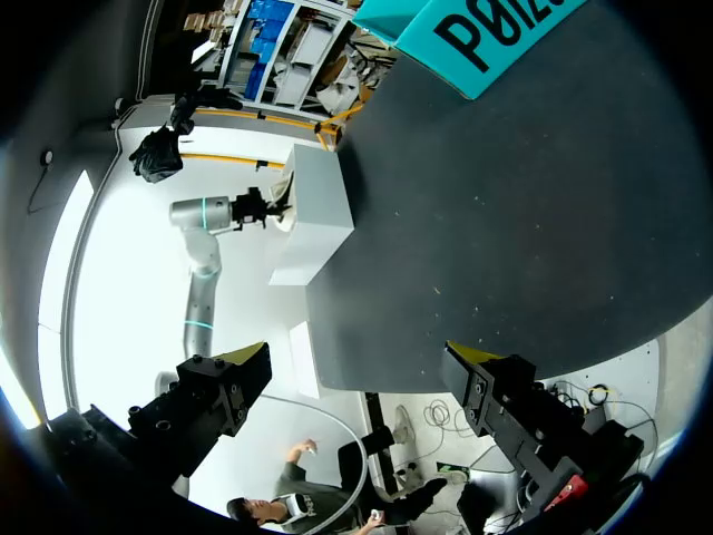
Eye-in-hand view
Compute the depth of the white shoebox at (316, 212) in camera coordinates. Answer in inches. 20.5in.
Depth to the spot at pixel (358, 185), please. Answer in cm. 54.7cm.
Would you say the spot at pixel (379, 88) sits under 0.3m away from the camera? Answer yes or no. No.
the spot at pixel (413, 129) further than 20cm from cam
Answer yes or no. Yes.
